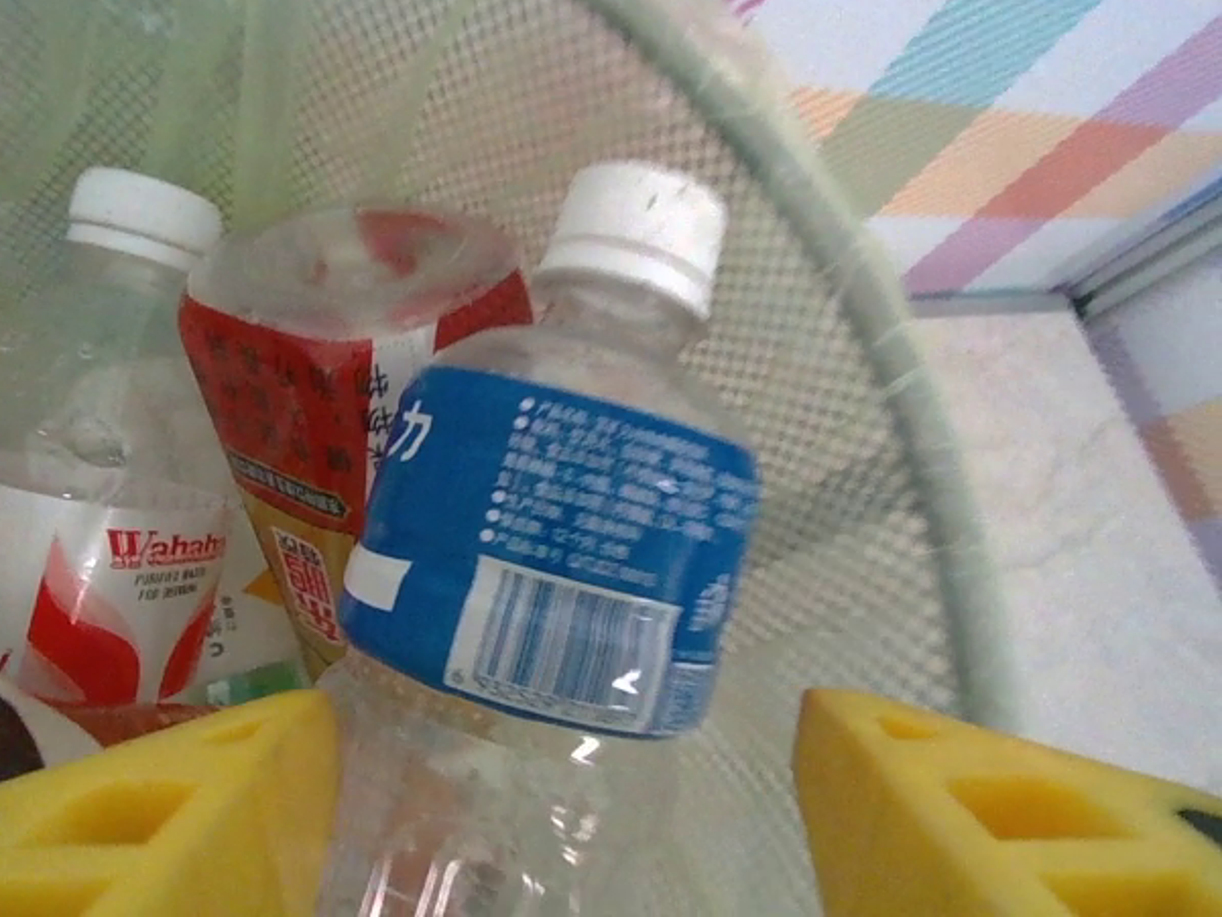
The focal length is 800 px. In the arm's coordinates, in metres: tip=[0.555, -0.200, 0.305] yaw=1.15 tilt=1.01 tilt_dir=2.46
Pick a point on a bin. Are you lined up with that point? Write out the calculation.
Bin: at (897, 389)
Going straight down, the gripper lands at: (504, 757)
Offset right in the picture: about 0.057 m
Offset up in the picture: about 0.056 m
Picture right, in the arm's axes = (cos(yaw), sin(yaw)) = (cos(1.15), sin(1.15)) = (0.408, 0.913)
Picture up, in the arm's axes = (-sin(yaw), cos(yaw)) = (-0.913, 0.408)
Move = offset right * picture right + offset up * picture up = 0.057 * (0.408, 0.913) + 0.056 * (-0.913, 0.408) = (-0.028, 0.075) m
New position = tip + move = (0.555, -0.200) + (-0.028, 0.075) = (0.527, -0.125) m
Length of the move = sqrt((-0.028)^2 + 0.075^2) = 0.080 m
Lined up (within 0.02 m)? 0.080 >= 0.02, so no
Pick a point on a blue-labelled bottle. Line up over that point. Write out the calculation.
Blue-labelled bottle: at (552, 552)
Going straight down, the gripper lands at: (504, 757)
Offset right in the picture: about 0.000 m
Offset up in the picture: about 0.024 m
Picture right, in the arm's axes = (cos(yaw), sin(yaw)) = (cos(1.15), sin(1.15)) = (0.408, 0.913)
Picture up, in the arm's axes = (-sin(yaw), cos(yaw)) = (-0.913, 0.408)
Move = offset right * picture right + offset up * picture up = 0.000 * (0.408, 0.913) + 0.024 * (-0.913, 0.408) = (-0.022, 0.010) m
New position = tip + move = (0.555, -0.200) + (-0.022, 0.010) = (0.533, -0.190) m
Length of the move = sqrt((-0.022)^2 + 0.010^2) = 0.024 m
Lined up before the move (within 0.02 m)? 0.024 >= 0.02, so no
